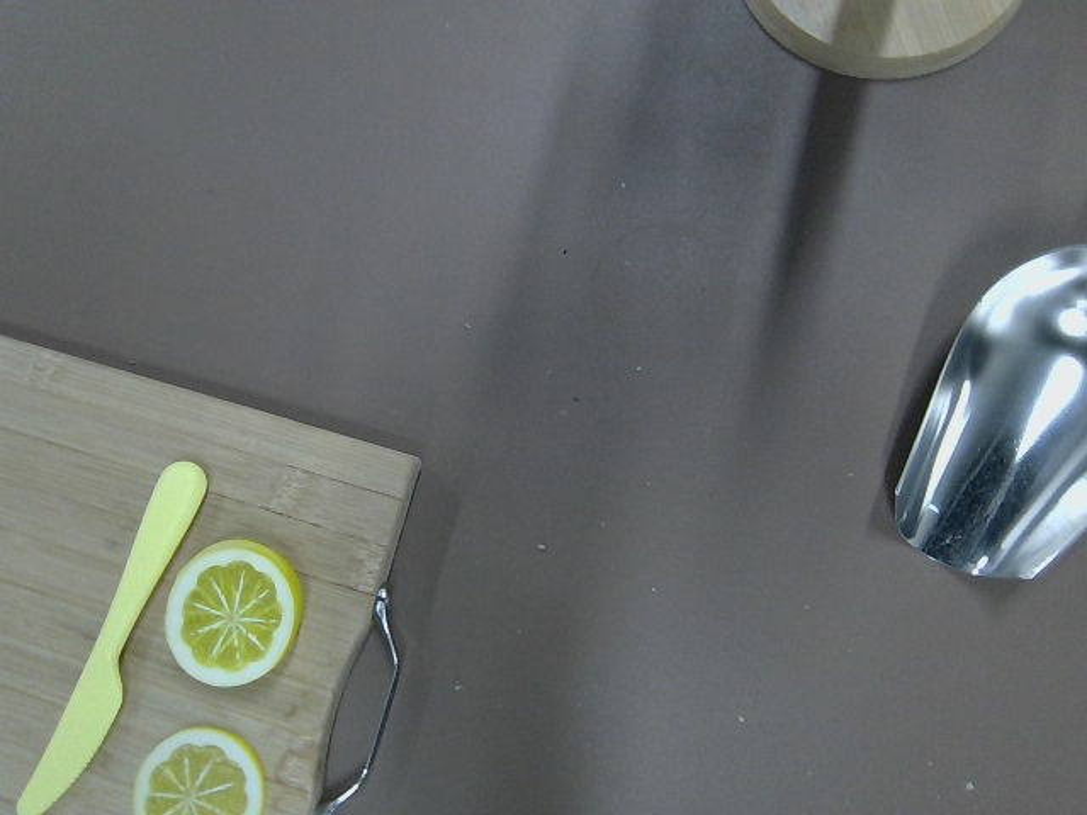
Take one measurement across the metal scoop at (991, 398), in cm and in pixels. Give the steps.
Real size: about 12.5 cm
Endpoints: (991, 289), (991, 576)
Size in the image = 576 - 289 = 287 px
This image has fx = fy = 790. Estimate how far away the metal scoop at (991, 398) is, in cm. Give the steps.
Distance from the camera = focal length * real size / size in the image = 790 * 12.5 / 287 = 34.4 cm
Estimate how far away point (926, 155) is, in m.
0.382
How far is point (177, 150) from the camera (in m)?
0.406
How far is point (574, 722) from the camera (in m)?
0.360
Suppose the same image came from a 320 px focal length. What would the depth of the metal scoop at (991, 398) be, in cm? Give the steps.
Distance from the camera = focal length * real size / size in the image = 320 * 12.5 / 287 = 13.9 cm
